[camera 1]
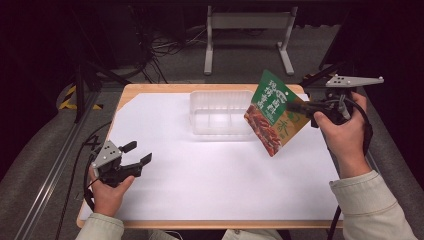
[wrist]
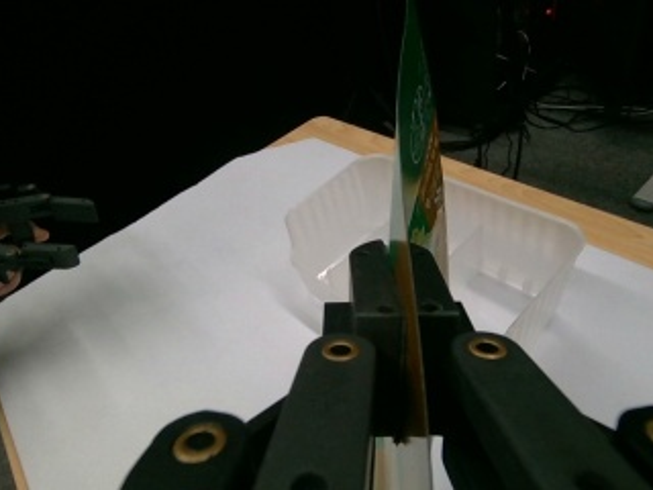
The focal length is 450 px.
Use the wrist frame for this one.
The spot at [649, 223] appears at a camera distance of 125.2 centimetres.
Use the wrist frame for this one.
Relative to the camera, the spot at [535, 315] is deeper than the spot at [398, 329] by 23.7 centimetres.
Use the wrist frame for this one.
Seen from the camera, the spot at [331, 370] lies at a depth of 6.5 centimetres.
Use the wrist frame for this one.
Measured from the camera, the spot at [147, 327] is 48.3 centimetres away.
